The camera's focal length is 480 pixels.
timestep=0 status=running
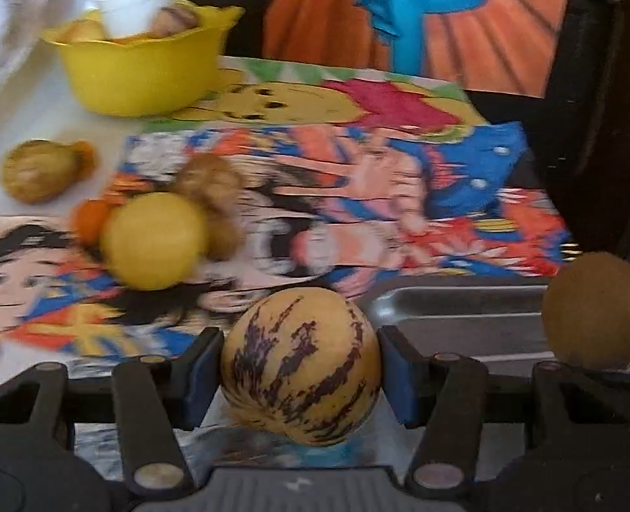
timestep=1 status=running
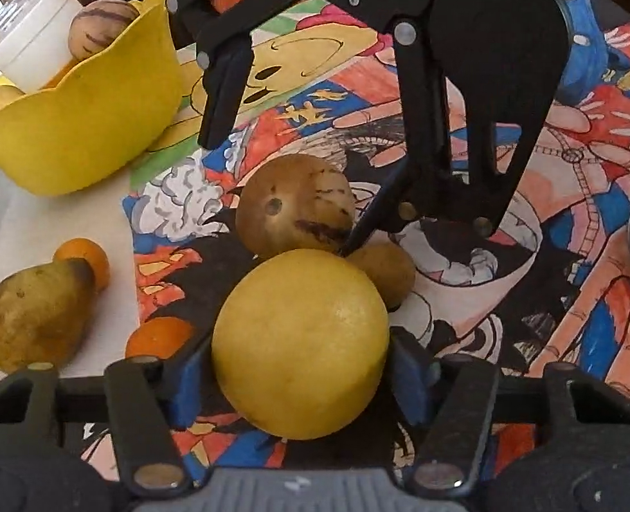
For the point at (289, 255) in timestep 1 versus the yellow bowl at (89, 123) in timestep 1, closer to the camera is the point at (289, 255) in timestep 1.
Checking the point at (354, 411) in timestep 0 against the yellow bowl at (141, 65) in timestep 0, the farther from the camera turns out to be the yellow bowl at (141, 65) in timestep 0.
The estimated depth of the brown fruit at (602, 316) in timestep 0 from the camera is 0.18 m.
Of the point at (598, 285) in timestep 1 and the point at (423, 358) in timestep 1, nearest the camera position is the point at (423, 358) in timestep 1.
